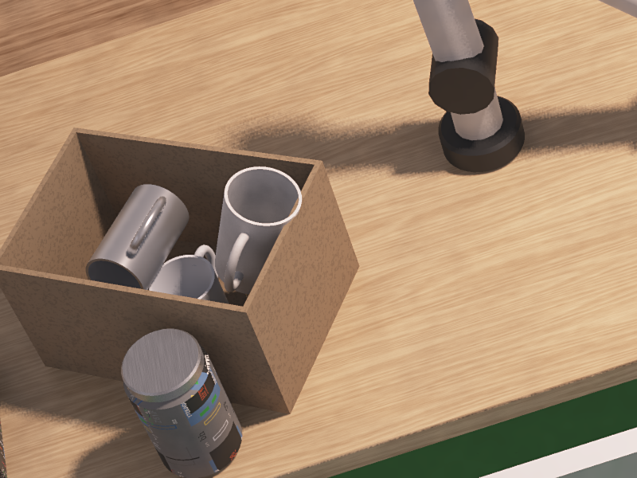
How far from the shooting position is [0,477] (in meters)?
2.03

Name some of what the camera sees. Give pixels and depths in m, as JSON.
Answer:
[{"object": "jar", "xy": [181, 403], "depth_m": 1.881}]

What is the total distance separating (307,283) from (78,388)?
29.0 cm

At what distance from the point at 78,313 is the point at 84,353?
0.08m

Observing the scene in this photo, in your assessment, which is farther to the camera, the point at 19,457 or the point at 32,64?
the point at 32,64

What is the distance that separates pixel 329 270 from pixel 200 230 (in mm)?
194

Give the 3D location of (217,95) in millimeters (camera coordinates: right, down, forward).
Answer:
(-121, -172, 2343)

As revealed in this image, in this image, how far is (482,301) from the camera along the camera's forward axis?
80.19 inches

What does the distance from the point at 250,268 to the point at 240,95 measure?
1.333 ft

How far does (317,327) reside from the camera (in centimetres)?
203.2

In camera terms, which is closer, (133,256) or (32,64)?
(133,256)

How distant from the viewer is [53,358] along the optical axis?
6.903 feet

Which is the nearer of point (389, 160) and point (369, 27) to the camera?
point (389, 160)

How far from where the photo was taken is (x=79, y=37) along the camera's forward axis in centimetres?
244.6

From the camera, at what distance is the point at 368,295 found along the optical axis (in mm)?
2081

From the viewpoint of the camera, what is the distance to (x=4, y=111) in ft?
7.94

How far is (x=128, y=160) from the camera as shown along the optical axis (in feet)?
6.92

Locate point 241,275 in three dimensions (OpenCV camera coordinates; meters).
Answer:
(-0.079, 0.037, 1.990)
